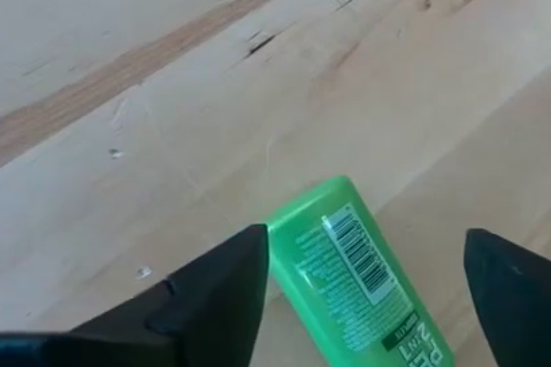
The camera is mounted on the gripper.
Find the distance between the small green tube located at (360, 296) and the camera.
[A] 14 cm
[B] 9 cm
A
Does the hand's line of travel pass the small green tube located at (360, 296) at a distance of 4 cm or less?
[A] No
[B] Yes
B
